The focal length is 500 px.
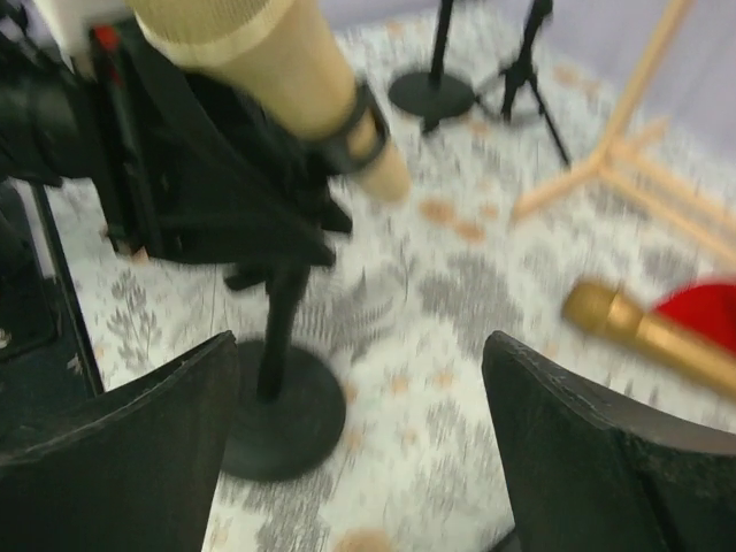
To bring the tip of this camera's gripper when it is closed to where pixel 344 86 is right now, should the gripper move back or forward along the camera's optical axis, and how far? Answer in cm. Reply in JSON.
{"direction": "forward", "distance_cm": 3.2}

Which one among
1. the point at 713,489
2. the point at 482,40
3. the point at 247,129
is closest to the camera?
the point at 713,489

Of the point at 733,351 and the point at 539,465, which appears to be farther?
the point at 733,351

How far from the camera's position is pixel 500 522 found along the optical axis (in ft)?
1.065

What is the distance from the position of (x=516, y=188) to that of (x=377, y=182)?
1.124 feet

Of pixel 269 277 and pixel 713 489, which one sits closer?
pixel 713 489

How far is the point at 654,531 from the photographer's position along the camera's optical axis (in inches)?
2.43

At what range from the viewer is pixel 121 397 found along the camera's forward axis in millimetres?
94

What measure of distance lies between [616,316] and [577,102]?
15.23 inches

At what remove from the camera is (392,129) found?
0.591 m

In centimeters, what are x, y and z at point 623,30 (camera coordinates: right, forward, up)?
(34.5, 67.3, 33.1)

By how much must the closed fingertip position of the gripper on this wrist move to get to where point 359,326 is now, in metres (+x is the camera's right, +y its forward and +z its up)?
(-0.005, 0.265, -0.022)

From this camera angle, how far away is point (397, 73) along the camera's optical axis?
674 millimetres

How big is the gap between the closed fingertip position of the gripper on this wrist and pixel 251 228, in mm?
99

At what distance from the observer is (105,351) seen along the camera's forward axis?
1.253ft

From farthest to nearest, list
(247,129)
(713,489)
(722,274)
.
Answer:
(722,274) → (247,129) → (713,489)

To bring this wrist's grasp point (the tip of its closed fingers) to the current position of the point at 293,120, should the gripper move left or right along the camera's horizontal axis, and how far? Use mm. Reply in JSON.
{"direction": "left", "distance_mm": 24}

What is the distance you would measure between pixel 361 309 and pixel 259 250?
0.204 meters

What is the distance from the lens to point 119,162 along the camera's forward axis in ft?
0.680

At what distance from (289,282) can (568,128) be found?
1.641 feet

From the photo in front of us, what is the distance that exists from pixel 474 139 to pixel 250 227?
43.1 cm

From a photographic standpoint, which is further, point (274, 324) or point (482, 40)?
point (482, 40)

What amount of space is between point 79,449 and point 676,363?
42.8 centimetres

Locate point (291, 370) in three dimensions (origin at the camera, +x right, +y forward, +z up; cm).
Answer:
(-5.5, 35.4, -6.8)

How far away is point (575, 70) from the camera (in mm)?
714

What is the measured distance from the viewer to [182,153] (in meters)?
0.206

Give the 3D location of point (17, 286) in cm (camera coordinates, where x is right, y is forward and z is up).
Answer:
(-29.0, 40.4, -0.9)
